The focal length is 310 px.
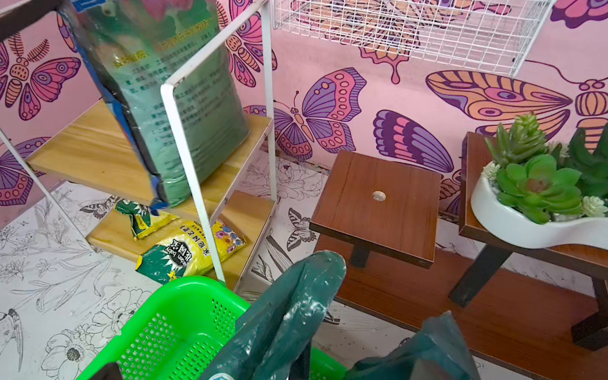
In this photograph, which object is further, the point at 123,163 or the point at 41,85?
the point at 41,85

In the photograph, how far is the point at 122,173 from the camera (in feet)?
1.221

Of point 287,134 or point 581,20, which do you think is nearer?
point 581,20

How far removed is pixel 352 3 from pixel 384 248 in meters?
0.365

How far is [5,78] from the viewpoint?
1.782 ft

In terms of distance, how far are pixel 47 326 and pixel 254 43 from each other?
595mm

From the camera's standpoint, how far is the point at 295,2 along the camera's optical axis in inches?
21.56

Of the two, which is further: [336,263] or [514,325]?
[514,325]

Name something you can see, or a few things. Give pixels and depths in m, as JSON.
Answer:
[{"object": "green basket", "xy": [170, 344], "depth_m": 0.415}]

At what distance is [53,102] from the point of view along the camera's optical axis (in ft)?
2.090

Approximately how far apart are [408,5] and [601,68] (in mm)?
255

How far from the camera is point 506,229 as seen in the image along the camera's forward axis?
295 millimetres

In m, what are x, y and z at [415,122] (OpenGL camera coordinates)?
(0.196, 0.111, -0.590)

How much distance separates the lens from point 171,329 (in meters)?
0.409

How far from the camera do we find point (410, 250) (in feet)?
1.240

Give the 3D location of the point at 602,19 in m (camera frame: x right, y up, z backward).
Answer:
(0.354, 0.189, -0.423)

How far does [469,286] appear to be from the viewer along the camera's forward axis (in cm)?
46.6

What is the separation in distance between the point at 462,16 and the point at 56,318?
746 mm
